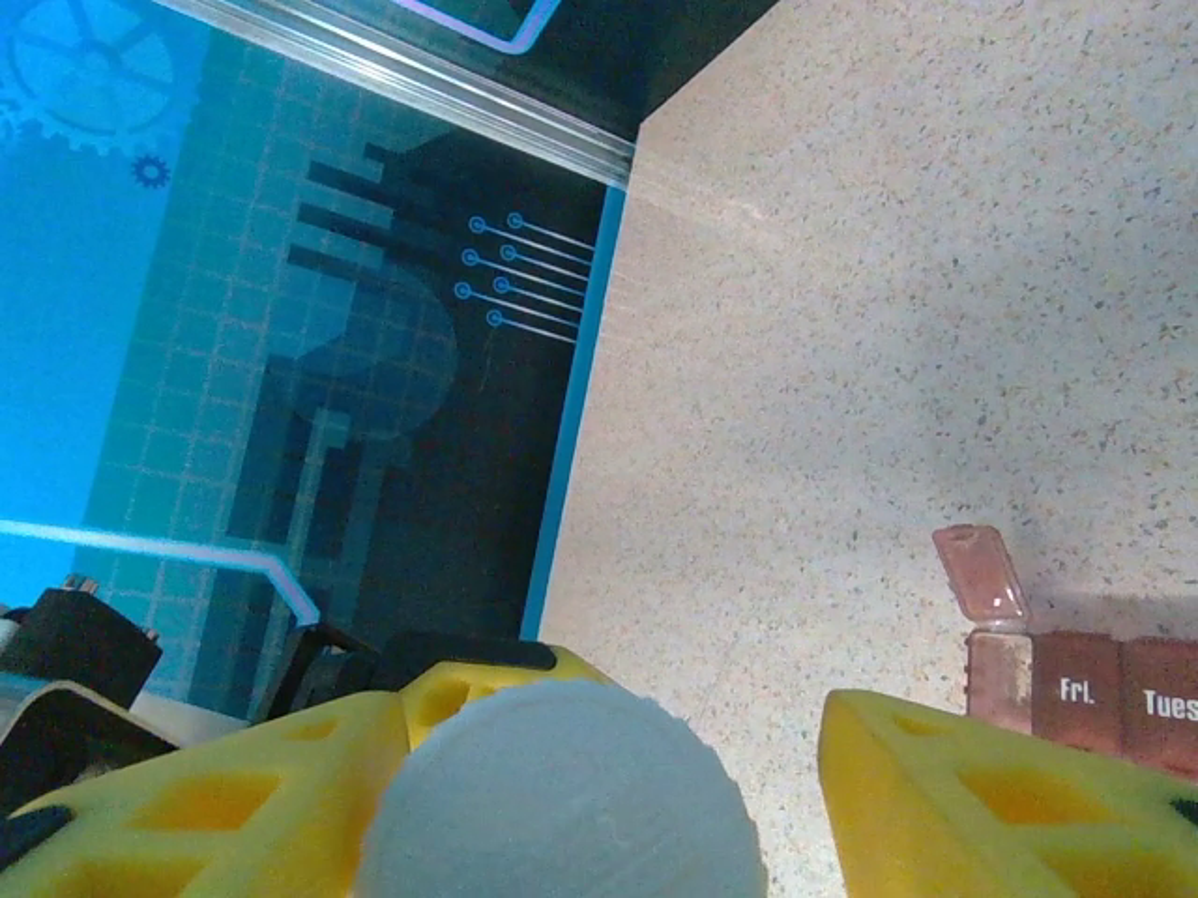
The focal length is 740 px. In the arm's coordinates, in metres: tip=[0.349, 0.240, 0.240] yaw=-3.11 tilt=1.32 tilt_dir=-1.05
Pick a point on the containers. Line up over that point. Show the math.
Containers: pixel (1105, 693)
Where the gripper would land: (612, 728)
Error right in the picture ~ -0.048 m (measured in the arm's xy plane; from this camera angle, the point appears right of the landing spot)
Error up in the picture ~ 0.039 m
Picture right, in the arm's axes = (cos(yaw), sin(yaw)) = (cos(-3.11), sin(-3.11)) = (-1.000, -0.032)
Picture up, in the arm's axes = (-sin(yaw), cos(yaw)) = (0.032, -1.000)
Move = error right * picture right + error up * picture up = -0.048 * (-1.000, -0.032) + 0.039 * (0.032, -1.000) = (0.049, -0.037) m
New position = tip + move = (0.349, 0.240) + (0.049, -0.037) = (0.398, 0.203) m
Distance to move = sqrt(0.049**2 + (-0.037)**2) = 0.061 m
Lined up already (within 0.02 m)? 0.061 >= 0.02, so no
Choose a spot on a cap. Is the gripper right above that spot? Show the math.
Cap: pixel (562, 794)
Where the gripper would land: (612, 728)
Error right in the picture ~ 0.009 m (measured in the arm's xy plane; from this camera angle, the point appears left of the landing spot)
Error up in the picture ~ -0.009 m
Picture right, in the arm's axes = (cos(yaw), sin(yaw)) = (cos(-3.11), sin(-3.11)) = (-1.000, -0.032)
Picture up, in the arm's axes = (-sin(yaw), cos(yaw)) = (0.032, -1.000)
Move = error right * picture right + error up * picture up = 0.009 * (-1.000, -0.032) + (-0.009) * (0.032, -1.000) = (-0.009, 0.009) m
New position = tip + move = (0.349, 0.240) + (-0.009, 0.009) = (0.340, 0.249) m
Distance to move = sqrt((-0.009)**2 + 0.009**2) = 0.013 m
Lined up (within 0.02 m)? 0.013 < 0.02, so yes
